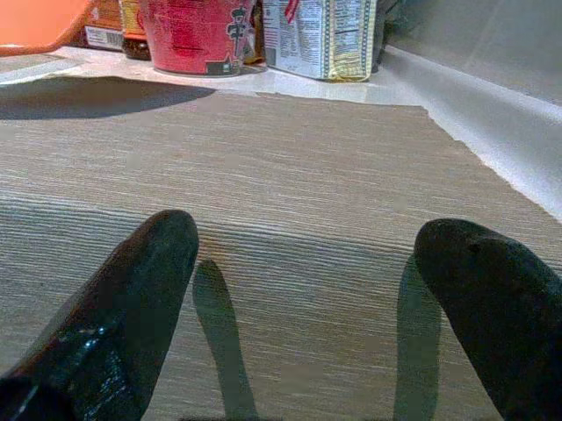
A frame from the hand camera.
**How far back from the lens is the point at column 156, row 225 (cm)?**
8.4

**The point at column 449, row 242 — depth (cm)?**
8.6

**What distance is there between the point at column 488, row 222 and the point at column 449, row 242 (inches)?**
2.3

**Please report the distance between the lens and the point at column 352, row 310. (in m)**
0.125

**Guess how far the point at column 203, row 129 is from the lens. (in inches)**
8.1

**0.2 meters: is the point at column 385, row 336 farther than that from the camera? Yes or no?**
No.

